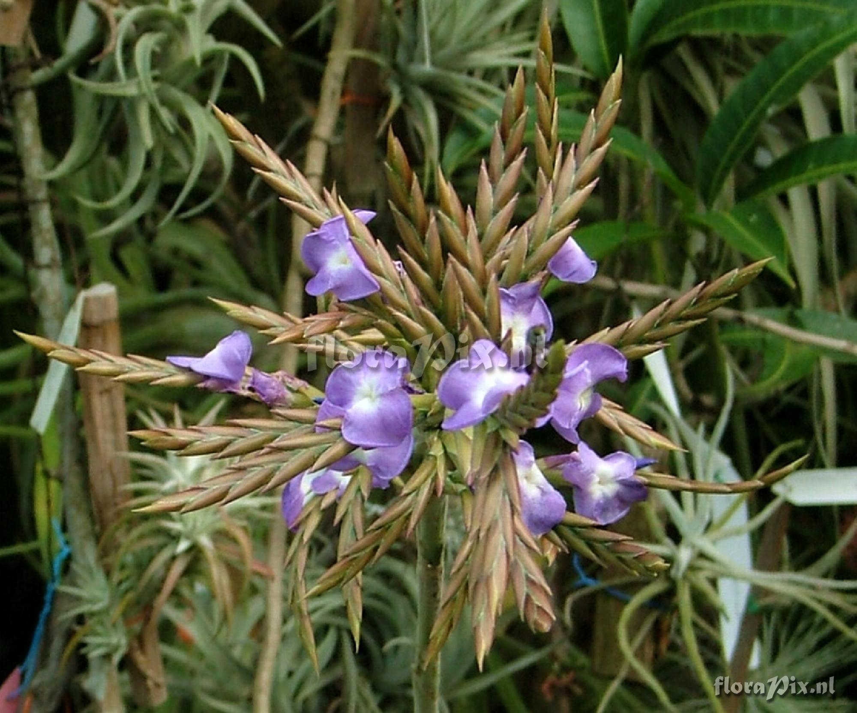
Prompt: What's the actual width across the wooden stake @ <103, 408>? A rough figure will do.
Response: 2cm

Prompt: From the camera, how far is the blue twine tie @ <46, 609>? A rough figure will do.
Response: 76cm

